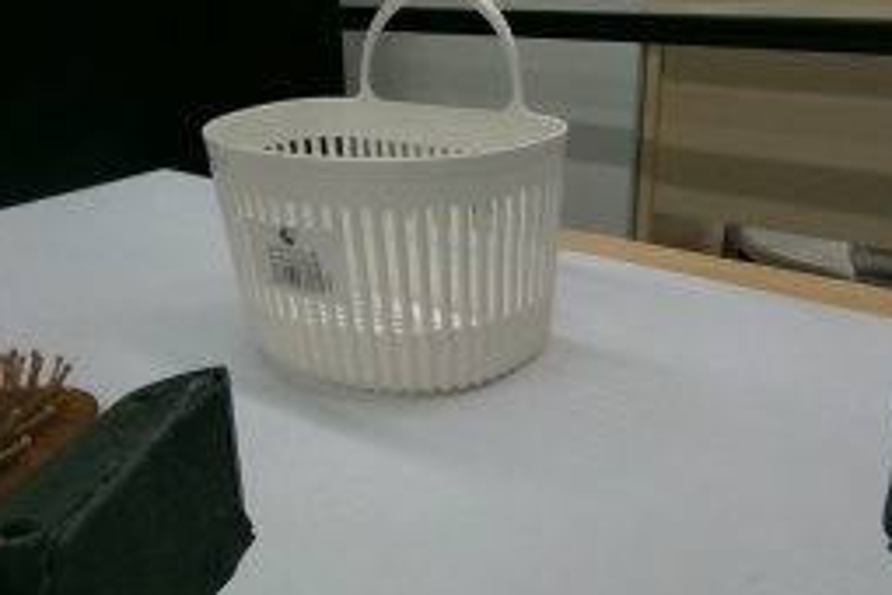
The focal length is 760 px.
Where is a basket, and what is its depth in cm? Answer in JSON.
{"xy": [383, 246], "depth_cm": 28.5}
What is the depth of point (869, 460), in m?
0.277
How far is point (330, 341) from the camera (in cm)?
31.3
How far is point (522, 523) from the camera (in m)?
0.249
